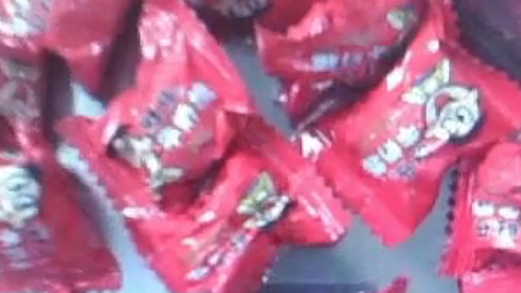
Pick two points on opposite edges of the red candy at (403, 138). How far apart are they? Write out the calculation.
Real span ≈ 3.7 cm
Edge pixels: (343, 199), (480, 63)
Span in the image = sqrt((480 - 343)^2 + (199 - 63)^2) = 193 px
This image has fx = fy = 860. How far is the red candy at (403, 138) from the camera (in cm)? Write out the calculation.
Distance from the camera = focal length * real span / span in the image = 860 * 3.7 / 193 = 16.5 cm
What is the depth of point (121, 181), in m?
0.169
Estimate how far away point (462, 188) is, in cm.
16.8
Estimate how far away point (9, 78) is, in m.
0.158
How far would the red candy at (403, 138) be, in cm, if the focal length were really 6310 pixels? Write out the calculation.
Distance from the camera = focal length * real span / span in the image = 6310 * 3.7 / 193 = 121.0 cm
